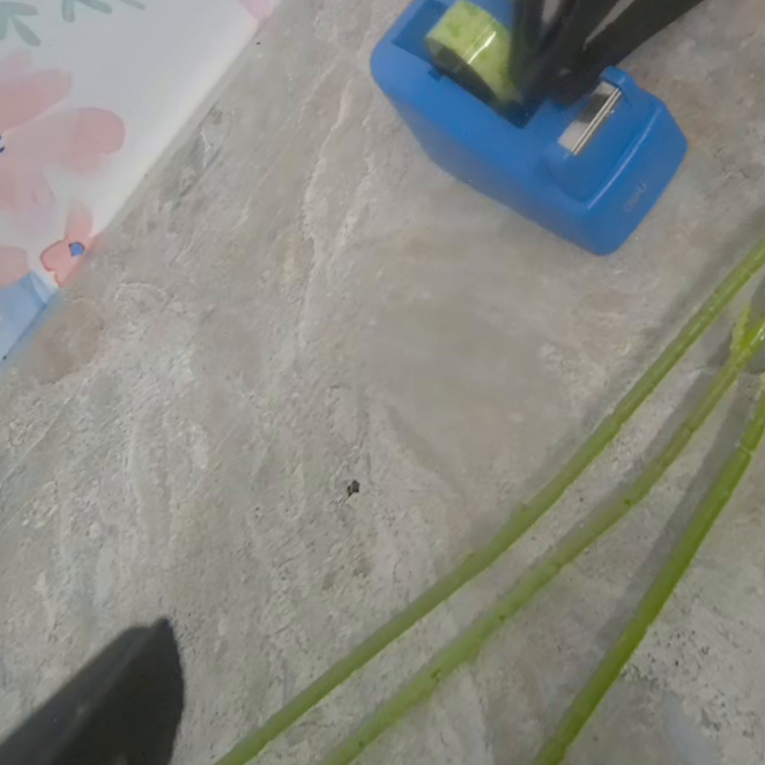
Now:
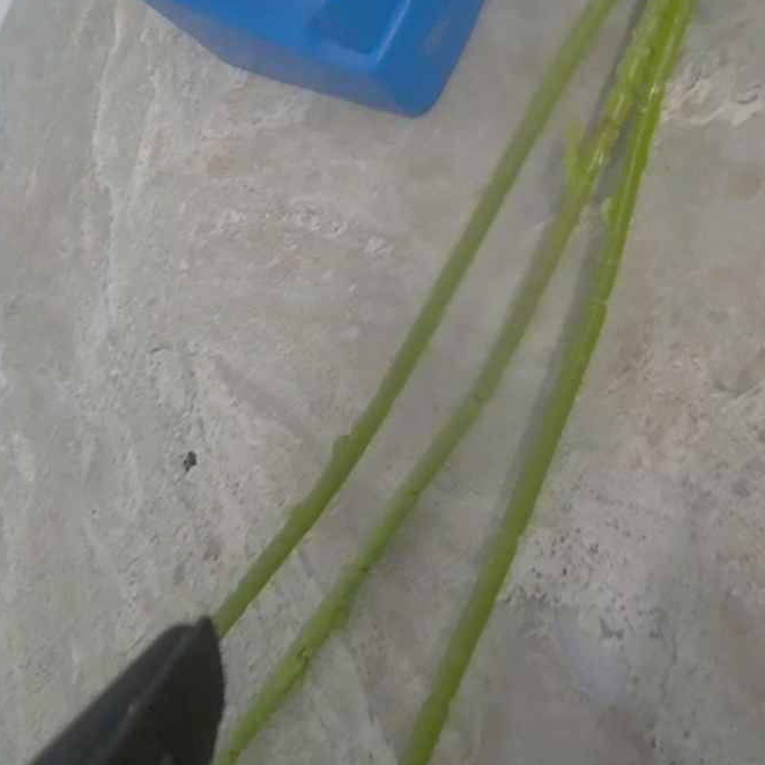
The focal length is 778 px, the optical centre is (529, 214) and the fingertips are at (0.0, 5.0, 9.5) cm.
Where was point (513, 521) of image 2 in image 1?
[644, 613]
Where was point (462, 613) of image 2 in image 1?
[587, 677]
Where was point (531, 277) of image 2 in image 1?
[684, 414]
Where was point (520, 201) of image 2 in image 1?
[690, 353]
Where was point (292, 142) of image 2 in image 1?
[486, 246]
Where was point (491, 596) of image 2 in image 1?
[616, 669]
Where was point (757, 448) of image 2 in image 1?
out of view
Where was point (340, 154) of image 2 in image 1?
[527, 267]
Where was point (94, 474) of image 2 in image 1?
[262, 477]
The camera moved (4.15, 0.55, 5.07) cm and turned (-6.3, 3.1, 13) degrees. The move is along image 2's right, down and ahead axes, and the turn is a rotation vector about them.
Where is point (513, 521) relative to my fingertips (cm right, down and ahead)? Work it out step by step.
Match in image 1: (644, 613)
Lens distortion: small
Without the rotation = (644, 613) rotated by (6.3, -3.1, -13) degrees = (670, 479)
Parallax in x = 670 - 513 = 157 px
Pixels from centre = 670 - 529 = 141 px
Depth = (focal length · move right - pixels from centre · move ahead) / parallax = (778 · 4.15 - 141 · 5.07) / 157 = (3228.7 - 714.87) / 157 = 2513.83 / 157 = 16.0 cm
Right of the camera ≈ -0.3 cm
Down from the camera ≈ 5.9 cm
From the fingertips = (right, down, depth) - fingertips = (-0.3, 5.9, 16.0) - (0.0, 5.0, 9.5) = (-0.3, 0.9, 6.5) cm
Would the fingertips close on that exact spot? no
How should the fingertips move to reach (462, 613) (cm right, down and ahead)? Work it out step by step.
Match in image 1: (587, 677)
Lens distortion: small
Without the rotation = (587, 677) rotated by (6.3, -3.1, -13) degrees = (630, 548)
Parallax in x = 630 - 462 = 168 px
Pixels from centre = 630 - 529 = 101 px
Depth = (focal length · move right - pixels from centre · move ahead) / parallax = (778 · 4.15 - 101 · 5.07) / 168 = (3228.7 - 512.07) / 168 = 2716.63 / 168 = 16.2 cm
Right of the camera ≈ -1.4 cm
Down from the camera ≈ 7.8 cm
From the fingertips = (right, down, depth) - fingertips = (-1.4, 7.8, 16.2) - (0.0, 5.0, 9.5) = (-1.4, 2.8, 6.7) cm
Would the fingertips close on that exact spot? no
